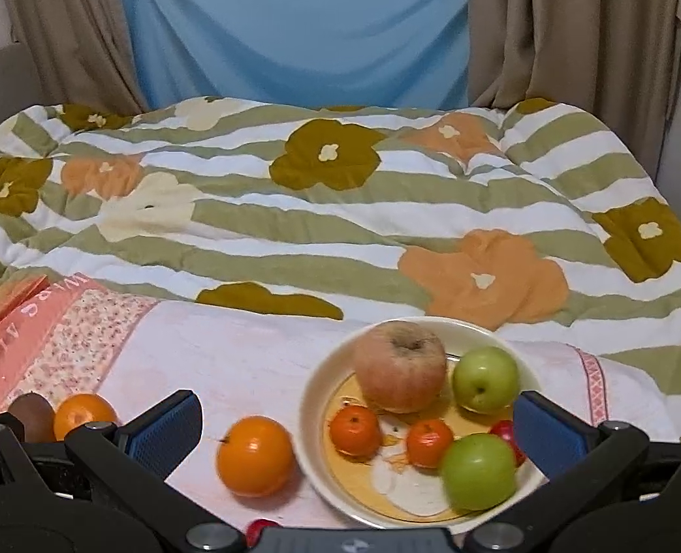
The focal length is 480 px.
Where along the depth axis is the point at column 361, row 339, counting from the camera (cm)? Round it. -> 38
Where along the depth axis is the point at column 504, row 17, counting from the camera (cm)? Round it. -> 107
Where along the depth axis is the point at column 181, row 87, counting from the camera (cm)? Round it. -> 160
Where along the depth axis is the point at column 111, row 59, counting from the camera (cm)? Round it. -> 140
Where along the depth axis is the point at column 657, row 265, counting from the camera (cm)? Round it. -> 73
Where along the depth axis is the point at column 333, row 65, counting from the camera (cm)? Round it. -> 148
